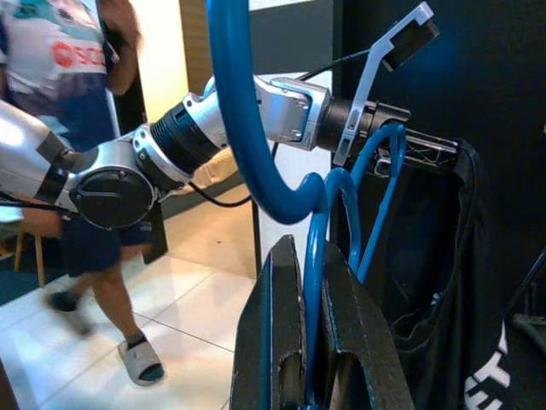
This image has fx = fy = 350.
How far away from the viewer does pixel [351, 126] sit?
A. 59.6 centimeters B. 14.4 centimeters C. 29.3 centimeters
C
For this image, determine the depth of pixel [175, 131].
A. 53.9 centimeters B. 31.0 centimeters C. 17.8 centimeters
B
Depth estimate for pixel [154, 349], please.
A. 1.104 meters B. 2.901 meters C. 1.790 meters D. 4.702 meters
A
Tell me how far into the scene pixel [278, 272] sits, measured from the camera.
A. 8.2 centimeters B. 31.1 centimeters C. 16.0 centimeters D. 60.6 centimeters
A
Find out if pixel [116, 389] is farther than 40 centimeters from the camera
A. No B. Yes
B
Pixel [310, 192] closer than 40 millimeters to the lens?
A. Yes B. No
B
